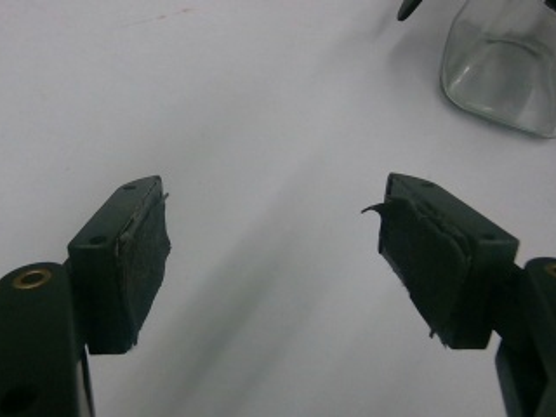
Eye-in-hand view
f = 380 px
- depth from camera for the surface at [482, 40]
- 230 mm.
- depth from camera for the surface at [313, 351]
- 158 mm.
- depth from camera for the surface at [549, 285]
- 69 mm.
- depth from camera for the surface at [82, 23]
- 194 mm.
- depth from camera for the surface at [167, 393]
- 144 mm.
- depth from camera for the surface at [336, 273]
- 170 mm.
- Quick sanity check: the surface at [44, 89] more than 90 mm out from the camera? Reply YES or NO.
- YES.
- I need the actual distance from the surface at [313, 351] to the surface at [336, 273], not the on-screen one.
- 35 mm.
